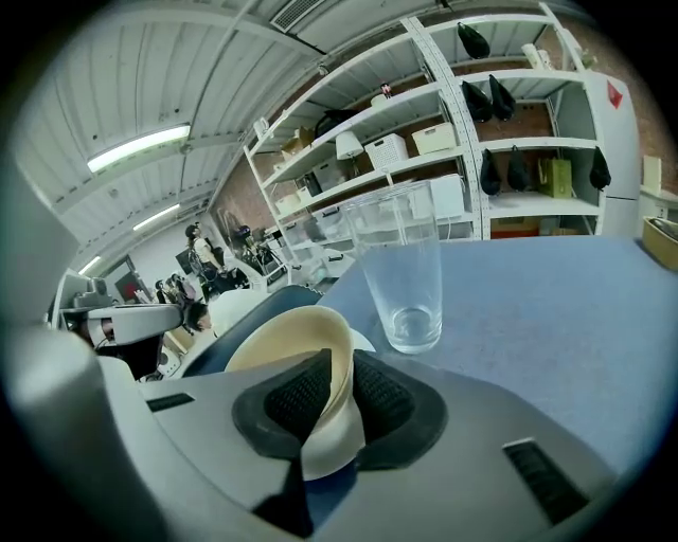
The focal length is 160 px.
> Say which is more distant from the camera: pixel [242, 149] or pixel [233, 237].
Pixel [242, 149]
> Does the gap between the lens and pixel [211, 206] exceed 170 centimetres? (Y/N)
Y
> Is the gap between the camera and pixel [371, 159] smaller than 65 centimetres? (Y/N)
N
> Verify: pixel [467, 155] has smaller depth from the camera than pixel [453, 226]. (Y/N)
Y
